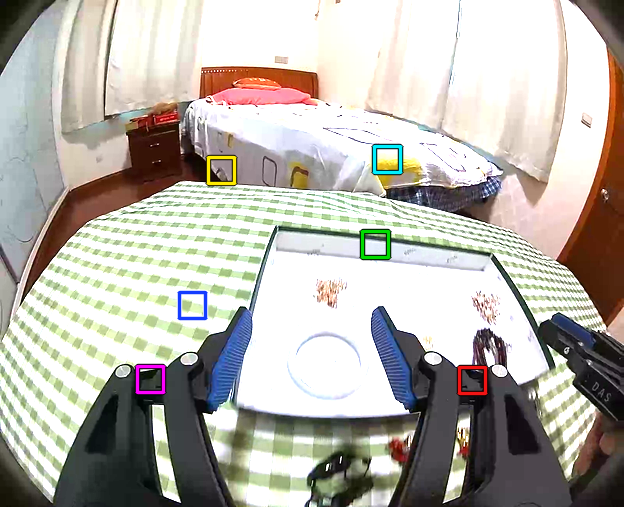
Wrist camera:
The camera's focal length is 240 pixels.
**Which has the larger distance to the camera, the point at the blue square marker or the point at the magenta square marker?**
The point at the blue square marker

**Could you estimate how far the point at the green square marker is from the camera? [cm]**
Approximately 29.8 cm

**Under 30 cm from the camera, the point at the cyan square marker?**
No

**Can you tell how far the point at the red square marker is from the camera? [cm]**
Approximately 6.2 cm

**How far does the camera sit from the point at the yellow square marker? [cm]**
Approximately 123.2 cm

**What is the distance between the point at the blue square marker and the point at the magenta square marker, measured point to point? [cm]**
Approximately 17.5 cm

